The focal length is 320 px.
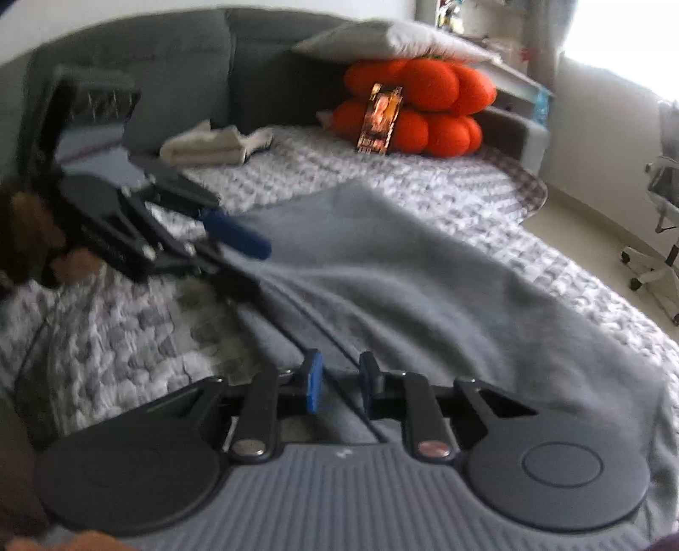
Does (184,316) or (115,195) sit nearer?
(115,195)

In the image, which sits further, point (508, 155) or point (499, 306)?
point (508, 155)

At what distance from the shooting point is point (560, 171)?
1750 mm

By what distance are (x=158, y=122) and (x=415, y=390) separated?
82.0cm

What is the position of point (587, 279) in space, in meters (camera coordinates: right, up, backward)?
(0.284, 0.003, -0.283)

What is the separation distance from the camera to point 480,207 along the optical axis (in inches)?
15.52

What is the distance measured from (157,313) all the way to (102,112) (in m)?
0.15

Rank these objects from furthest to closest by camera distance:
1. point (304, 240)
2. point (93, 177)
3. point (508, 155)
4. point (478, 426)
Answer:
point (508, 155) → point (304, 240) → point (93, 177) → point (478, 426)

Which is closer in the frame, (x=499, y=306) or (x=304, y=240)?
(x=499, y=306)

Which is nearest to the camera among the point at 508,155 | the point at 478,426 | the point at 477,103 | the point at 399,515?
the point at 399,515

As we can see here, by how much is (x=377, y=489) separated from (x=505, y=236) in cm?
36.1

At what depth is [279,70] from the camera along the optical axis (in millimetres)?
716

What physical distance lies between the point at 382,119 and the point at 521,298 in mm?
527

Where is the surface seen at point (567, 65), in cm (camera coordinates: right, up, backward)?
(157.7, 151.1, -136.8)

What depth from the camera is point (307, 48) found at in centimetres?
68.6

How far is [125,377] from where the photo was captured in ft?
0.53

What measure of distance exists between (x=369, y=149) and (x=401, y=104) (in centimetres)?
11.9

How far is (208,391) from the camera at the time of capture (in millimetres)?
74

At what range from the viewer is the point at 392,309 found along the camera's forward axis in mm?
186

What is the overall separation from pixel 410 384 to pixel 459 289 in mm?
131

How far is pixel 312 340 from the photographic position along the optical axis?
0.17 meters

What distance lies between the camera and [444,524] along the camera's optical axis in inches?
1.36

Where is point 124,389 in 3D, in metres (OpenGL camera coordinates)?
(-0.137, -0.068, -0.154)
